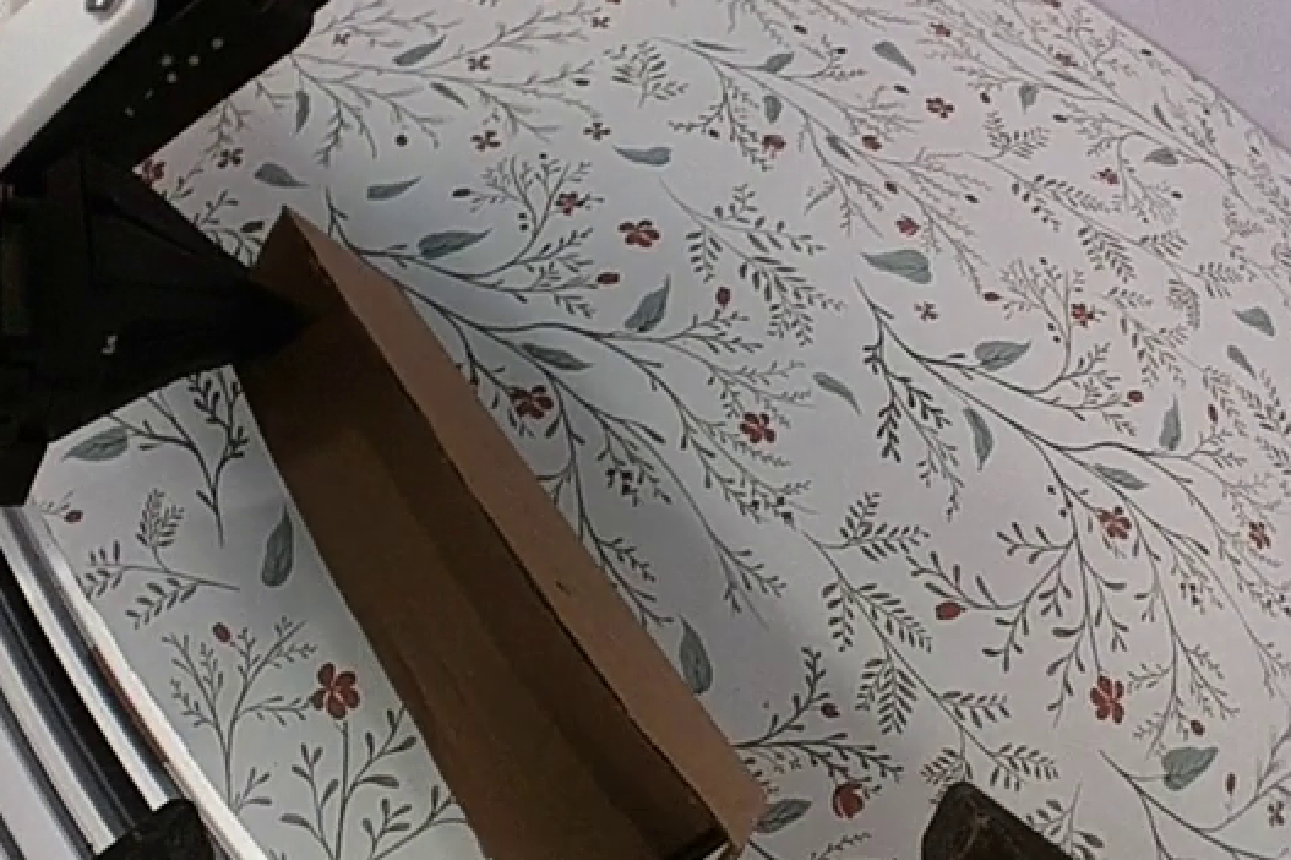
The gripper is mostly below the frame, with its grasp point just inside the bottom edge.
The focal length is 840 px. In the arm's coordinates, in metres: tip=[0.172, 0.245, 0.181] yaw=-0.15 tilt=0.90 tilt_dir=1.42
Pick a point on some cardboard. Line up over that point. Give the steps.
Cardboard: pixel (594, 780)
Going straight down, the gripper lands at: (564, 826)
Error right in the picture ~ 0.007 m
Error up in the picture ~ 0.013 m
Picture right, in the arm's axes = (cos(yaw), sin(yaw)) = (cos(-0.15), sin(-0.15)) = (0.989, -0.149)
Picture up, in the arm's axes = (-sin(yaw), cos(yaw)) = (0.149, 0.989)
Move = error right * picture right + error up * picture up = 0.007 * (0.989, -0.149) + 0.013 * (0.149, 0.989) = (0.009, 0.012) m
Goal = tip + move = (0.172, 0.245) + (0.009, 0.012) = (0.181, 0.257) m
Length of the move = sqrt(0.009**2 + 0.012**2) = 0.015 m
Lined up before moving (within 0.02 m)? 0.015 < 0.02, so yes
